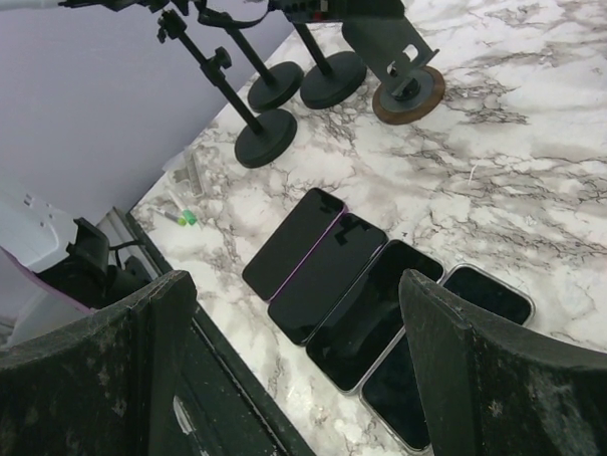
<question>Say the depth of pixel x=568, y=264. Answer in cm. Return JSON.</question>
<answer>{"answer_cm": 31}</answer>
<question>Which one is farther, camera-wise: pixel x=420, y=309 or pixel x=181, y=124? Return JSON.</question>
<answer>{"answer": "pixel x=181, y=124"}</answer>
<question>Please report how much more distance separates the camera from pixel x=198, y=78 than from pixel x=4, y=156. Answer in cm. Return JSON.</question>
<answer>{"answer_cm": 13}</answer>
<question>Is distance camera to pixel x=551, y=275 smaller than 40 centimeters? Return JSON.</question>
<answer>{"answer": true}</answer>
